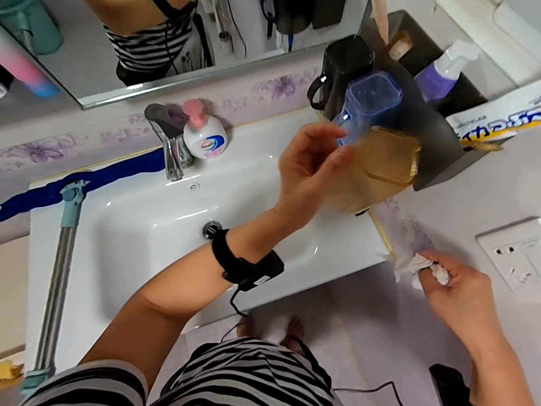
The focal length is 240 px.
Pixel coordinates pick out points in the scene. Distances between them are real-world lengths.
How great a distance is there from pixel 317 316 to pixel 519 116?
119.5 centimetres

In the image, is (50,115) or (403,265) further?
(50,115)

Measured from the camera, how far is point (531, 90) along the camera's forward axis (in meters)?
0.222

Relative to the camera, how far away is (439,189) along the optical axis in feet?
1.253

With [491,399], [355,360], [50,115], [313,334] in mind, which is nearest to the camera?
[491,399]

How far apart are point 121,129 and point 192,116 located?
201 millimetres

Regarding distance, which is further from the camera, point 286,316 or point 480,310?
point 286,316

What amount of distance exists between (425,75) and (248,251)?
0.308 meters

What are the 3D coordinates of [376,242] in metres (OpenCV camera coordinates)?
(0.247, 0.093, 0.563)

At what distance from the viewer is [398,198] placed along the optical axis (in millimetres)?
491

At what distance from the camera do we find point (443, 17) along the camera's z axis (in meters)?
0.295

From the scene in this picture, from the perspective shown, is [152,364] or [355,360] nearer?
[152,364]

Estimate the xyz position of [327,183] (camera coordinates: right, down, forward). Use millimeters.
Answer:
(57, -20, 241)

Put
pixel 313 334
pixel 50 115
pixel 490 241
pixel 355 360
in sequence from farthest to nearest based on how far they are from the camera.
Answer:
pixel 313 334, pixel 355 360, pixel 50 115, pixel 490 241

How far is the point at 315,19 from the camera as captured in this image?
0.469 meters

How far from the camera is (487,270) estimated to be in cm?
33.8

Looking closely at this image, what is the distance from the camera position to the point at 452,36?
0.291 m

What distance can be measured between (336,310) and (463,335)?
3.293 feet

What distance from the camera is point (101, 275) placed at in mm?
595

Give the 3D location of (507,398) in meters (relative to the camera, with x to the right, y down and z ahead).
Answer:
(0.250, 0.206, 0.255)

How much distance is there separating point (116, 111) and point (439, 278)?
0.670 metres

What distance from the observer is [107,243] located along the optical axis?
61.2 cm

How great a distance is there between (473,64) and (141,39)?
2.641 ft
